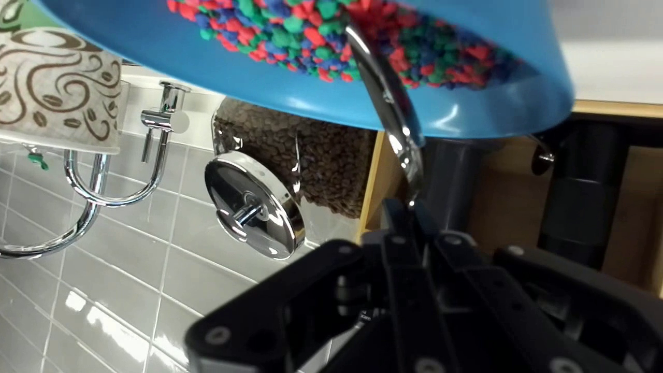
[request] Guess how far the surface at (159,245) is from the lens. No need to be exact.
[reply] 0.78 metres
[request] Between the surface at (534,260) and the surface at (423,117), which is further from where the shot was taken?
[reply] The surface at (423,117)
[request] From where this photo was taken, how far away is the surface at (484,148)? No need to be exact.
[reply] 0.38 metres
